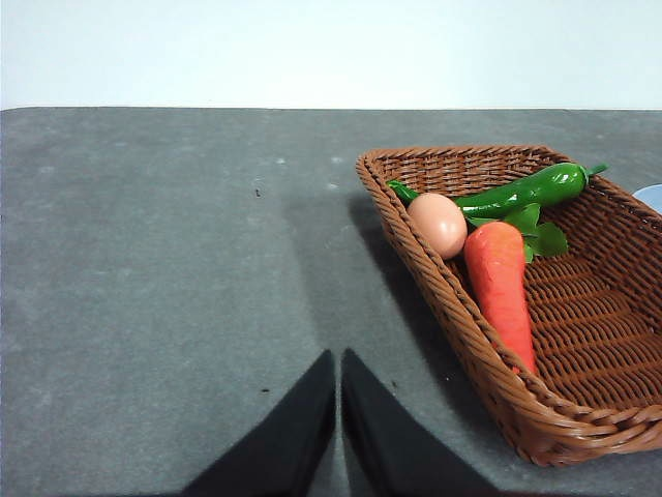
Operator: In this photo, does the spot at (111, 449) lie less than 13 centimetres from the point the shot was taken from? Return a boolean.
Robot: false
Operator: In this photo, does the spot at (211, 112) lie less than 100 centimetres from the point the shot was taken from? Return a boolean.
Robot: true
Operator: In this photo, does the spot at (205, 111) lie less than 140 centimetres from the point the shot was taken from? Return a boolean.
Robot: true
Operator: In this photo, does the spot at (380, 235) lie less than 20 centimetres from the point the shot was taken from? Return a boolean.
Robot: false
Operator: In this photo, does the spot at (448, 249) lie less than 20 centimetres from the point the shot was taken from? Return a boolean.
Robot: false
